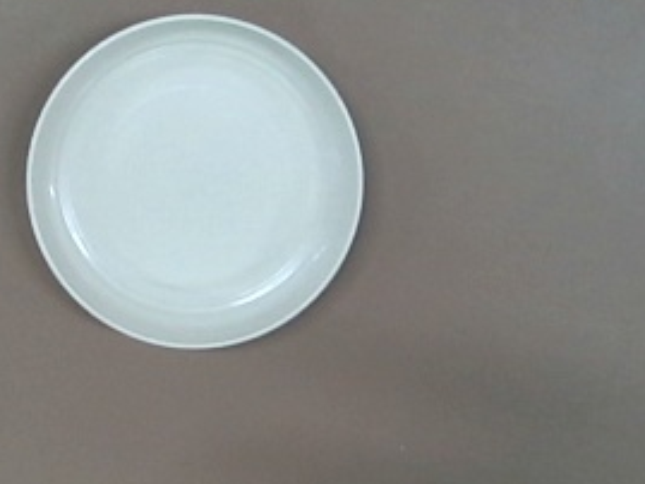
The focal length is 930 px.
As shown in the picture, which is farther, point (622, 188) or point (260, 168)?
point (622, 188)

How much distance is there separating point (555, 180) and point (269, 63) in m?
0.191

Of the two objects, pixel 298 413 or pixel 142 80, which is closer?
pixel 142 80

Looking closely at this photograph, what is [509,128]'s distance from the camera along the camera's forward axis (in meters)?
0.586

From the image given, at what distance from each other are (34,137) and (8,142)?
2.5cm

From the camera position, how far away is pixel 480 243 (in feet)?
1.962

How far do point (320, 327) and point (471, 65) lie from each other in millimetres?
184

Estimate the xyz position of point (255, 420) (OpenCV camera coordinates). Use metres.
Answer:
(-0.045, 0.117, 0.604)

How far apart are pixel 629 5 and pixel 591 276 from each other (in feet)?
0.540

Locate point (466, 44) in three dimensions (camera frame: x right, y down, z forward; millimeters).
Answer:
(83, -117, 572)

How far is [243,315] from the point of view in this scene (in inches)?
22.69

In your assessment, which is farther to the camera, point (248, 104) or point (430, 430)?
point (430, 430)

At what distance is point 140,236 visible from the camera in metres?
0.565

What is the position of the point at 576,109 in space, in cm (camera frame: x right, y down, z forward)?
(15.1, -8.0, 58.9)

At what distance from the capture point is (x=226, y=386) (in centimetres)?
59.7

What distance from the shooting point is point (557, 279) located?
1.999ft

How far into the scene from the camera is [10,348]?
573 mm

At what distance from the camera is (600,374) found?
2.056ft

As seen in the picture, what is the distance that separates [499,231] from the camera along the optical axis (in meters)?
0.598

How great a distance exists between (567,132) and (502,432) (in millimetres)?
197

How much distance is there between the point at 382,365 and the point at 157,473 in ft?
0.539
